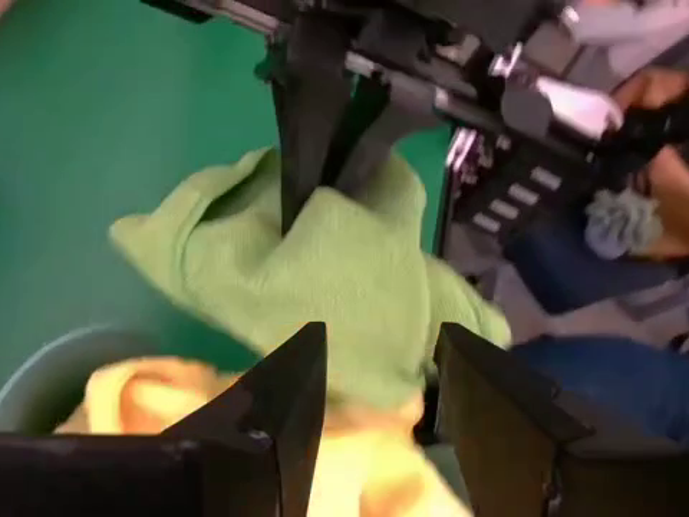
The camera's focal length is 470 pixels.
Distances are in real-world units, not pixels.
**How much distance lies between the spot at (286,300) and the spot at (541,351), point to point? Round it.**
approx 0.54 m

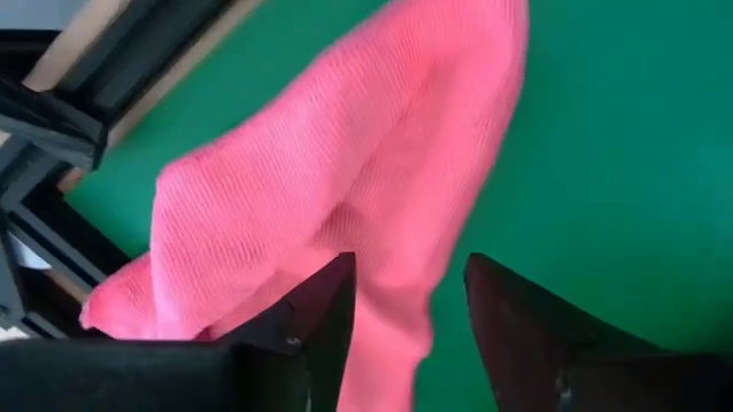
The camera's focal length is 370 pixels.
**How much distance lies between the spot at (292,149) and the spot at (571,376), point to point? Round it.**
approx 0.11 m

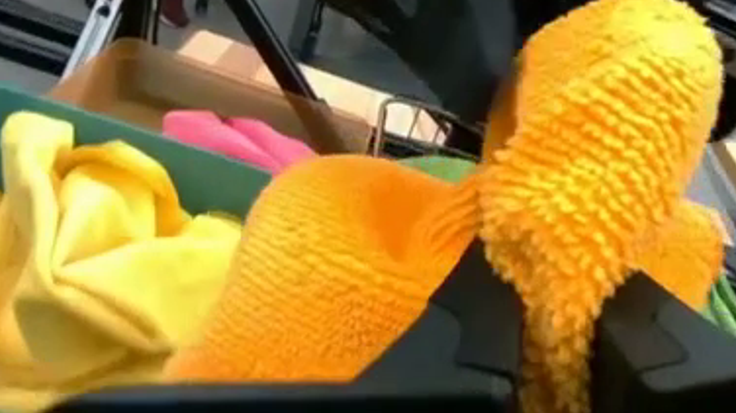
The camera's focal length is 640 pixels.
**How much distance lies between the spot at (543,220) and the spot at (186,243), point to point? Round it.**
approx 0.32 m

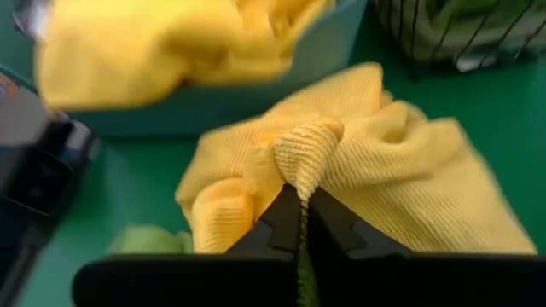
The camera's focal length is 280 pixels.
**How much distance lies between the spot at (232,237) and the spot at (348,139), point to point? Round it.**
approx 0.06 m

